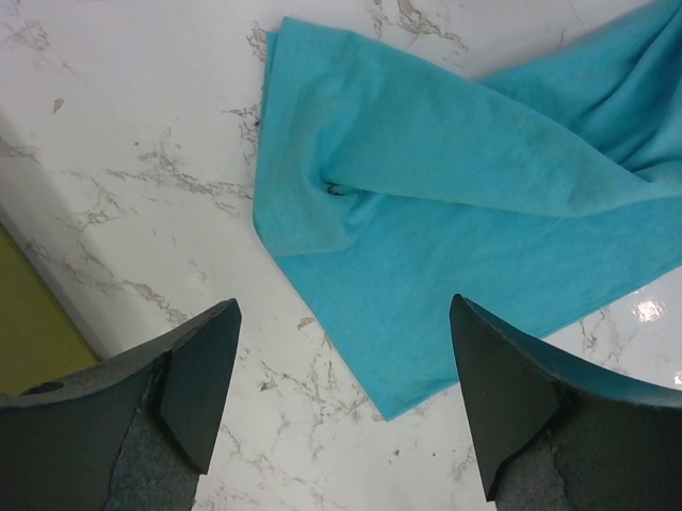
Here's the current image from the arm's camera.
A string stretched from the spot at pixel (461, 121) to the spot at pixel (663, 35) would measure 10.4 centimetres.
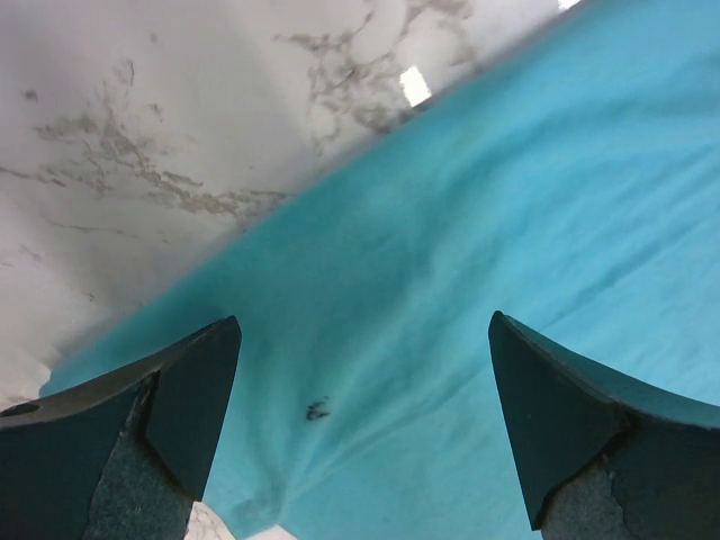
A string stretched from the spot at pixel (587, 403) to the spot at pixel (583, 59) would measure 12.2 centimetres.
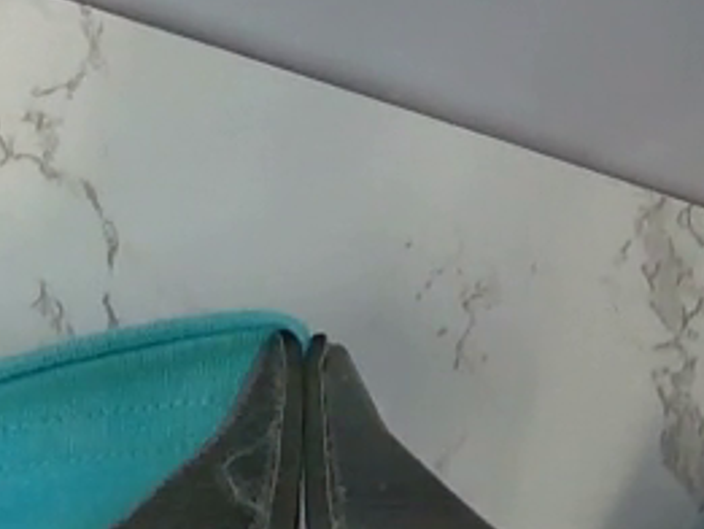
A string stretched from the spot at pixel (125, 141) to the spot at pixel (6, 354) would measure 4.6 centimetres.
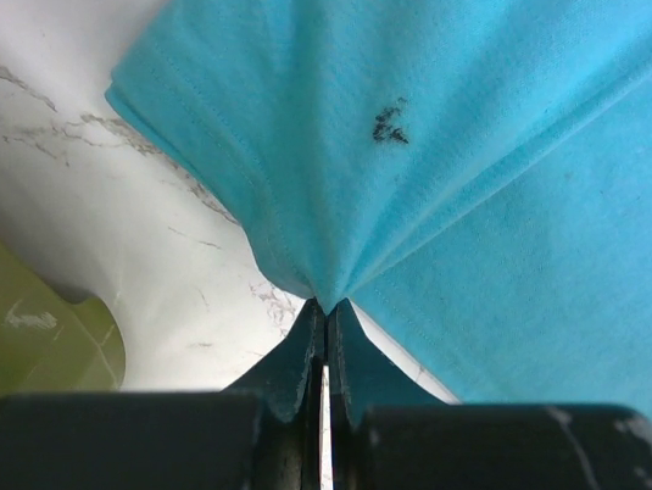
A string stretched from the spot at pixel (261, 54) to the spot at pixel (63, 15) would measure 6.4 centimetres.
